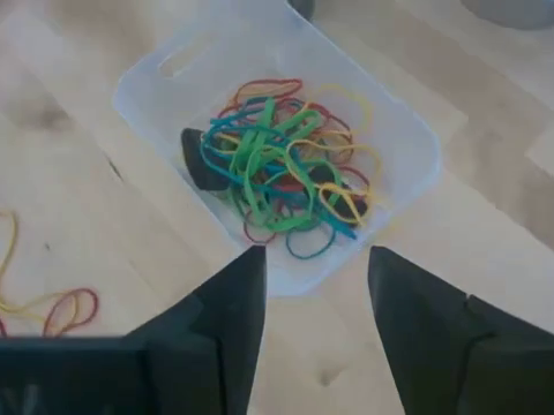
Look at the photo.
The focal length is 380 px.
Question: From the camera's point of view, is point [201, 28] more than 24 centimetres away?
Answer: yes

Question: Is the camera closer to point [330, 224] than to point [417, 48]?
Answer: yes

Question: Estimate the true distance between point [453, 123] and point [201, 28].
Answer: around 25.1 centimetres

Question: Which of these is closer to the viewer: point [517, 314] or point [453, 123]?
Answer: point [517, 314]

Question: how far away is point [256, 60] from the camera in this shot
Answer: around 34.8 centimetres

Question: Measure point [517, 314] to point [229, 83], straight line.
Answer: around 29.9 centimetres

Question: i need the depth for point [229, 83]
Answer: around 34.5 centimetres

